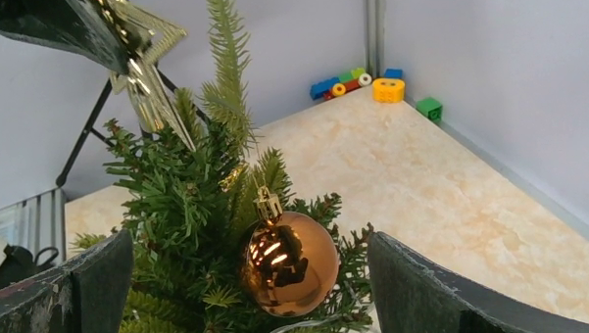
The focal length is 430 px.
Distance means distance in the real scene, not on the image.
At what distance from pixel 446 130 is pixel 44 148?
2.491 ft

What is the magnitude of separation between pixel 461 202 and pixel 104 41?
62.2 centimetres

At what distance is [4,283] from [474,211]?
0.656 metres

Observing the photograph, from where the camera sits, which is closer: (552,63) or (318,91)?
(552,63)

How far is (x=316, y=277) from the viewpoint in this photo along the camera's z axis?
179 millimetres

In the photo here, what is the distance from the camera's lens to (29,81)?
691 millimetres

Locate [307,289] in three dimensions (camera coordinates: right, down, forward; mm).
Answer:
(5, 52, 179)

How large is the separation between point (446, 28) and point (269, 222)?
2.201ft

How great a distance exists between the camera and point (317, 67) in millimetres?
934

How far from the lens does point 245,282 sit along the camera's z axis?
186 mm

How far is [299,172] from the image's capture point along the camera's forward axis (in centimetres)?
76.7

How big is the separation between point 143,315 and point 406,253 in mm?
126

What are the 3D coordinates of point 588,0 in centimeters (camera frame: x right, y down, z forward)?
(33.7, -19.0, 51.9)

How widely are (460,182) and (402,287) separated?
2.052 ft

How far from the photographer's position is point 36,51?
0.671 m

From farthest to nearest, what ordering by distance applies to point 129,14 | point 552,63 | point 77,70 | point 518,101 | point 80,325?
point 77,70 → point 518,101 → point 552,63 → point 129,14 → point 80,325

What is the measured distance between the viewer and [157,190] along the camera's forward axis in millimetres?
202

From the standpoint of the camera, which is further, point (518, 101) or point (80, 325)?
point (518, 101)

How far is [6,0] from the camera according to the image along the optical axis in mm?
166

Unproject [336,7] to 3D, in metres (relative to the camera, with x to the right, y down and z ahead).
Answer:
(0.082, -0.319, 0.872)

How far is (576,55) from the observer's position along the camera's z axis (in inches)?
21.88

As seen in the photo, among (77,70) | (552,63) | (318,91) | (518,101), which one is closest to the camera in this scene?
(552,63)

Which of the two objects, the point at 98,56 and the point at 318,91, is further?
the point at 318,91
